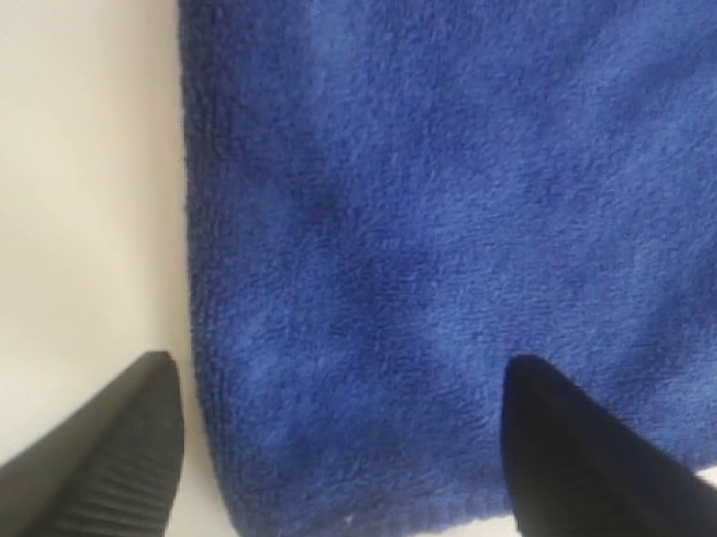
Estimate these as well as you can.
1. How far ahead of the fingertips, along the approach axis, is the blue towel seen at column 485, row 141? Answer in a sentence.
Moving straight along its axis, the tool tip reaches the level of the blue towel after 3.8 centimetres.
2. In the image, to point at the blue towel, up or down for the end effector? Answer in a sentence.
To face the blue towel head-on, the arm should shift in its camera frame up.
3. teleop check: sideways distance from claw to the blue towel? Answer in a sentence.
The left/right displacement of the blue towel relative to the tool tip is 2.9 centimetres to the right.
